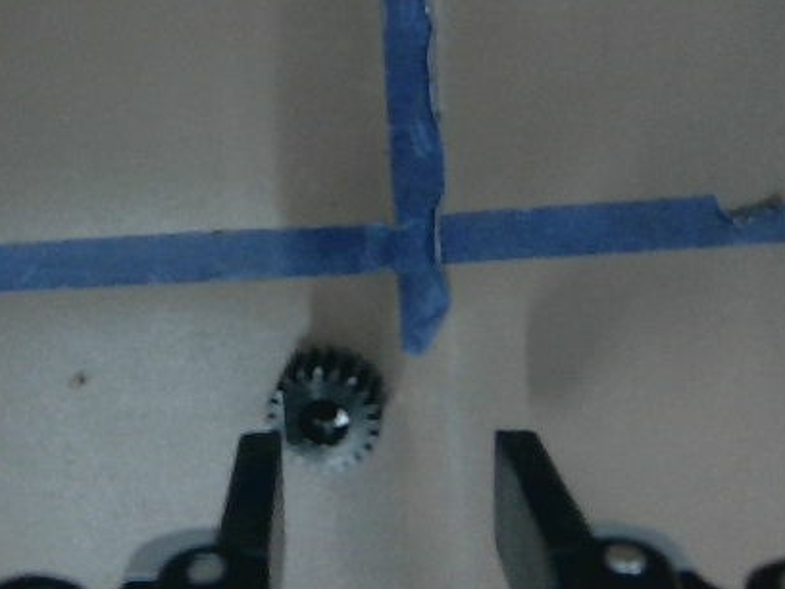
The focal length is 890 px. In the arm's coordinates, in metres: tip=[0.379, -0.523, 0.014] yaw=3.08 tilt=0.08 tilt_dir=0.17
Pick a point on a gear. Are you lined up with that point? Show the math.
Gear: at (328, 399)
Spot straight below the gripper: (387, 438)
Gap right in the picture ≈ -0.011 m
Gap up in the picture ≈ 0.010 m
Picture right, in the arm's axes = (cos(yaw), sin(yaw)) = (cos(3.08), sin(3.08)) = (-0.998, 0.062)
Picture up, in the arm's axes = (-sin(yaw), cos(yaw)) = (-0.062, -0.998)
Move = gap right × picture right + gap up × picture up = -0.011 × (-0.998, 0.062) + 0.010 × (-0.062, -0.998) = (0.010, -0.011) m
New position = tip + move = (0.379, -0.523) + (0.010, -0.011) = (0.389, -0.534) m
Length of the move = √(0.010² + (-0.011)²) = 0.015 m
Lined up (within 0.02 m)? 0.015 < 0.02, so yes
